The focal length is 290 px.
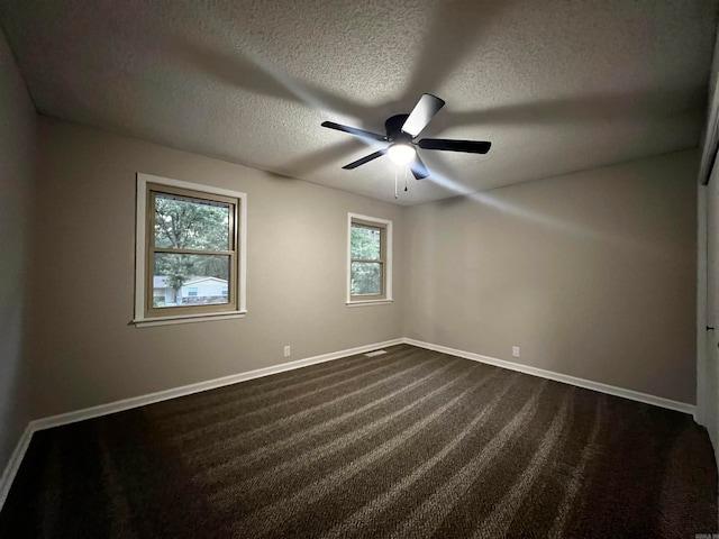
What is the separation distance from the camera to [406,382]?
3287 mm

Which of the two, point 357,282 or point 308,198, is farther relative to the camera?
point 357,282

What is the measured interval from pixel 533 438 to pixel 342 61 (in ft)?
9.68

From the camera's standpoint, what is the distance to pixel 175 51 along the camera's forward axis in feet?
5.33

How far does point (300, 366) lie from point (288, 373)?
0.81 feet

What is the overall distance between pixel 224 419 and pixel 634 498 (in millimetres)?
2844

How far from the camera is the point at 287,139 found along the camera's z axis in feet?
8.72

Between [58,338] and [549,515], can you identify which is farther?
[58,338]

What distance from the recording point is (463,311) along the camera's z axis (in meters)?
4.34

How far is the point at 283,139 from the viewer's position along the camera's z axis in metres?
2.66

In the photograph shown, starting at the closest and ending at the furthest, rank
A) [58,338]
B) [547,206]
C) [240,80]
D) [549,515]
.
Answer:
[549,515]
[240,80]
[58,338]
[547,206]

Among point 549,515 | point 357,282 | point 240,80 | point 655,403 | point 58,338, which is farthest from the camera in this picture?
point 357,282

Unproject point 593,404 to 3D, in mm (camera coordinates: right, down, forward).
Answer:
(2289, 1323, 2787)

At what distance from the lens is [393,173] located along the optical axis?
11.5ft

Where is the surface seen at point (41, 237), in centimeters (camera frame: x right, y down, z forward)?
(-253, -25, 226)

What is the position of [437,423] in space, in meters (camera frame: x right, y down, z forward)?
(0.66, 1.30, 2.40)

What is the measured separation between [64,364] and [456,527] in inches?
122

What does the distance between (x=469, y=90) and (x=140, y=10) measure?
6.11 feet

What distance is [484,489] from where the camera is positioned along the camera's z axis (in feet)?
5.49

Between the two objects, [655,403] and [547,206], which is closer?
[655,403]

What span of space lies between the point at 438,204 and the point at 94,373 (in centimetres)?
464

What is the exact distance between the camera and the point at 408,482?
1723 millimetres

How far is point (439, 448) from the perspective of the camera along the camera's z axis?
2.06 m
